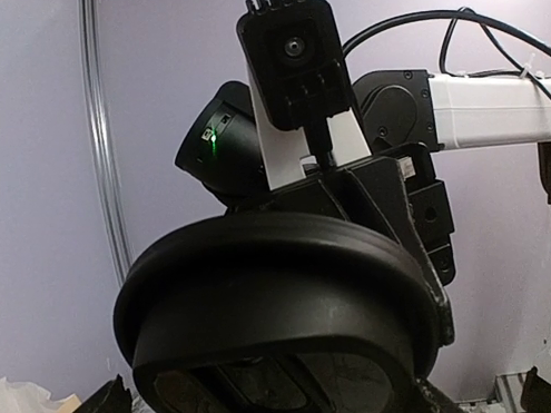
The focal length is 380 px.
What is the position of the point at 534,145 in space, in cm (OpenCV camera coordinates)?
(40.7, -9.5, 48.9)

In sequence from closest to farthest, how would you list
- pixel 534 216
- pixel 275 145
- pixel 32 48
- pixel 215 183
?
pixel 275 145
pixel 215 183
pixel 534 216
pixel 32 48

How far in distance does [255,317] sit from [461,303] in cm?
59.9

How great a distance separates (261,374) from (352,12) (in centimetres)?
61.2

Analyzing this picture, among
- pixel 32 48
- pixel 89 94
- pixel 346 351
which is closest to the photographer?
pixel 346 351

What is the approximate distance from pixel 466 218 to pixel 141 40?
701mm

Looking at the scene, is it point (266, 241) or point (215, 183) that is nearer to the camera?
point (266, 241)

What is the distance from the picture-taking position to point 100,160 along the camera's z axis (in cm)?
74.9

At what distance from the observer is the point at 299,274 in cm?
7.1

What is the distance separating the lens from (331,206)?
13.3cm

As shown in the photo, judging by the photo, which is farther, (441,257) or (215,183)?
(215,183)

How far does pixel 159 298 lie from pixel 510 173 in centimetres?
58.7

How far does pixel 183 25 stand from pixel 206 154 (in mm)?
564

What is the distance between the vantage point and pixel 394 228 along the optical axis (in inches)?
4.43

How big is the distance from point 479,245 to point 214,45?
576 millimetres

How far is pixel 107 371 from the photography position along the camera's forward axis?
2.222ft

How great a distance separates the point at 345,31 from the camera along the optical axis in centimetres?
56.7

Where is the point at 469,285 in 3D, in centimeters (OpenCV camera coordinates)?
(31.7, 12.8, 55.1)

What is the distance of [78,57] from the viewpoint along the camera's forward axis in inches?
28.13

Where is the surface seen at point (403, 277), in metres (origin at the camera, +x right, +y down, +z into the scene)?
(0.026, 0.014, 0.071)

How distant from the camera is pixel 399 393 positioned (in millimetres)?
73

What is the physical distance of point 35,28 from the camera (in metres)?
0.60

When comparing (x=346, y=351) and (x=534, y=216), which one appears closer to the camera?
(x=346, y=351)
